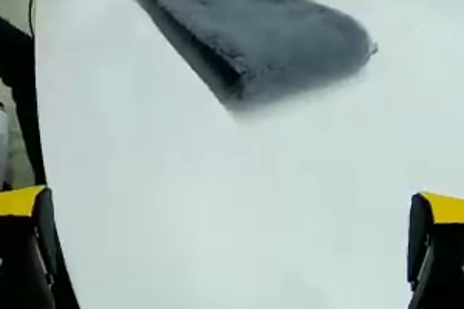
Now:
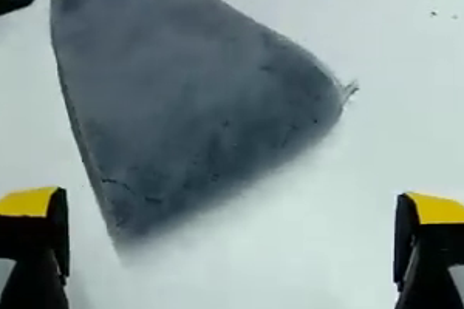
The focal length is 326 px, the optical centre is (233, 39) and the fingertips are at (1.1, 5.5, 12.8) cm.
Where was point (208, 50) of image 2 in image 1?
[279, 8]
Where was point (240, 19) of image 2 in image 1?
out of view
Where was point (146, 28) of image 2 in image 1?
out of view
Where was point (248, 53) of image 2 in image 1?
[308, 12]
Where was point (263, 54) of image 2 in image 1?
[318, 14]
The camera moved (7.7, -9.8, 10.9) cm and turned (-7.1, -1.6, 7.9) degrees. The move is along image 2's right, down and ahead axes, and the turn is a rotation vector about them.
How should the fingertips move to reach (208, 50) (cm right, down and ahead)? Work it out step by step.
In image 1: (279, 8)
Lens distortion: small
Corrected for the turn = (279, 8) rotated by (7.1, 1.6, -7.9) degrees = (282, -40)
Shift in y = -40 - 50 = -90 px
Pixels from centre = -40 - 39 = -79 px
Depth = (focal length * move down - pixels from centre * move ahead) / shift = (326 * (-9.8) - (-79) * 10.9) / (-90) = (-3194.8 - (-861.1)) / (-90) = -2333.7 / (-90) = 25.9 cm
Right of the camera = (x - centre x) * depth / focal length = (208 - 233) * 25.9 / 326 = -2.0 cm
Down from the camera = (y - centre y) * depth / focal length = (50 - 39) * 25.9 / 326 = 0.9 cm
Offset = (right, down, depth) - fingertips = (-2.0, 0.9, 25.9) - (1.1, 5.5, 12.8) = (-3.1, -4.6, 13.1) cm
Would the fingertips close on that exact spot? no
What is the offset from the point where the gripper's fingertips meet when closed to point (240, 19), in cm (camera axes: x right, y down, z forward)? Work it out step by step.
In image 1: out of view, so can't triangulate
Estimated depth: about 29.7 cm
Right of the camera = (x - centre x) * depth / focal length = (240 - 233) * 29.7 / 326 = 0.6 cm
Down from the camera = (y - centre y) * depth / focal length = (19 - 39) * 29.7 / 326 = -1.8 cm
Offset = (right, down, depth) - fingertips = (0.6, -1.8, 29.7) - (1.1, 5.5, 12.8) = (-0.5, -7.3, 16.9) cm
Would the fingertips close on that exact spot? no
